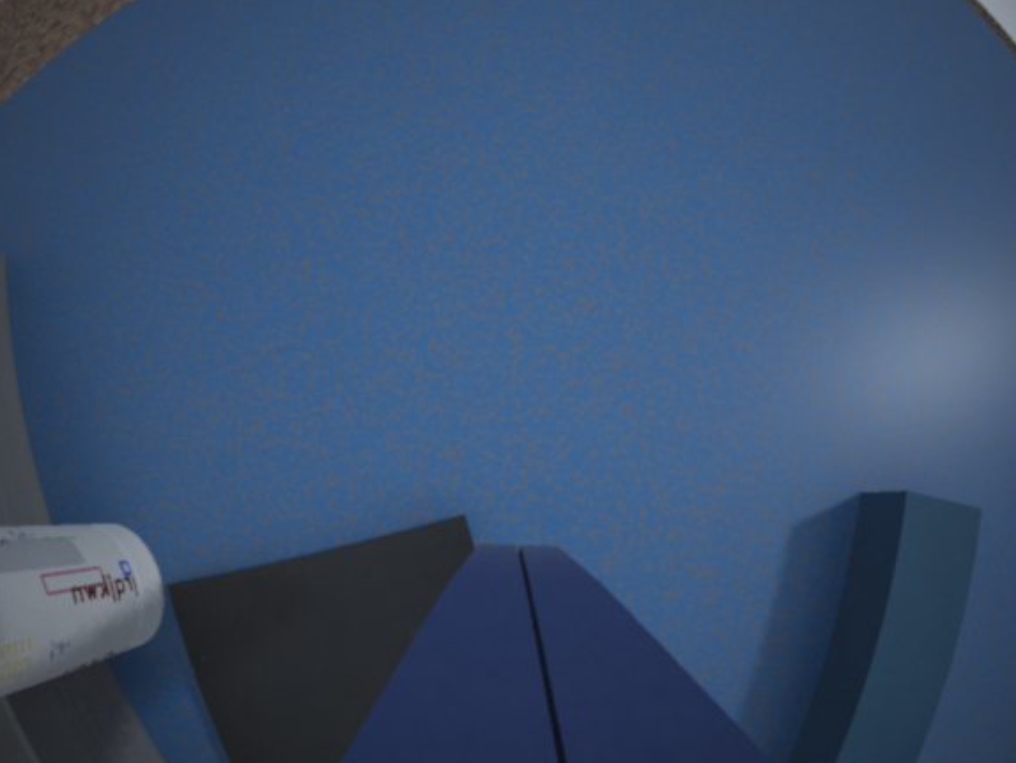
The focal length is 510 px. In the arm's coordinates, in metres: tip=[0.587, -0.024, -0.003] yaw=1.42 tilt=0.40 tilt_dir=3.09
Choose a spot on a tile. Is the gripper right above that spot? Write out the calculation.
Tile: pixel (308, 652)
Going straight down, the gripper lands at: (508, 537)
Offset right in the picture ≈ -0.059 m
Offset up in the picture ≈ -0.041 m
Picture right, in the arm's axes = (cos(yaw), sin(yaw)) = (cos(1.42), sin(1.42)) = (0.150, 0.989)
Picture up, in the arm's axes = (-sin(yaw), cos(yaw)) = (-0.989, 0.150)
Move = offset right * picture right + offset up * picture up = -0.059 * (0.150, 0.989) + (-0.041) * (-0.989, 0.150) = (0.032, -0.065) m
Goal = tip + move = (0.587, -0.024) + (0.032, -0.065) = (0.619, -0.089) m
Length of the move = sqrt(0.032^2 + (-0.065)^2) = 0.072 m
Lined up (within 0.02 m)? 0.072 >= 0.02, so no
